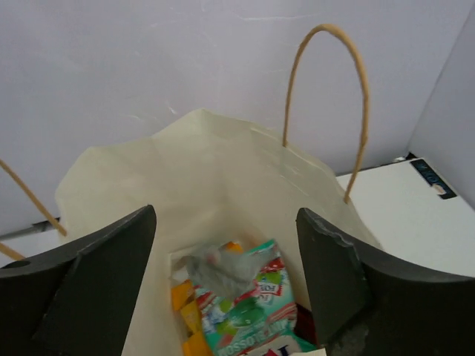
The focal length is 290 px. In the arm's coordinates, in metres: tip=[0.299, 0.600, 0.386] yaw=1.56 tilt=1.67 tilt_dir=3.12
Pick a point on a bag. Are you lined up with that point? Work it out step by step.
Bag: at (220, 178)
Going straight down, the gripper lands at: (245, 348)
Gap right in the picture: about -0.025 m
Gap up in the picture: about 0.160 m
Picture right, in the arm's axes = (cos(yaw), sin(yaw)) = (cos(1.56), sin(1.56)) = (0.011, 1.000)
Picture up, in the arm's axes = (-sin(yaw), cos(yaw)) = (-1.000, 0.011)
Move = gap right * picture right + gap up * picture up = -0.025 * (0.011, 1.000) + 0.160 * (-1.000, 0.011) = (-0.160, -0.023) m
New position = tip + move = (0.299, 0.600) + (-0.160, -0.023) = (0.139, 0.577) m
Length of the move = sqrt((-0.160)^2 + (-0.023)^2) = 0.162 m
Lined up (within 0.02 m)? 0.162 >= 0.02, so no
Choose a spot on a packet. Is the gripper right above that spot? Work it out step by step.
Packet: at (240, 324)
Going straight down, the gripper lands at: (245, 348)
Gap right in the picture: about -0.006 m
Gap up in the picture: about 0.024 m
Picture right, in the arm's axes = (cos(yaw), sin(yaw)) = (cos(1.56), sin(1.56)) = (0.011, 1.000)
Picture up, in the arm's axes = (-sin(yaw), cos(yaw)) = (-1.000, 0.011)
Move = gap right * picture right + gap up * picture up = -0.006 * (0.011, 1.000) + 0.024 * (-1.000, 0.011) = (-0.024, -0.006) m
New position = tip + move = (0.299, 0.600) + (-0.024, -0.006) = (0.275, 0.594) m
Length of the move = sqrt((-0.024)^2 + (-0.006)^2) = 0.025 m
Lined up (within 0.02 m)? 0.025 >= 0.02, so no
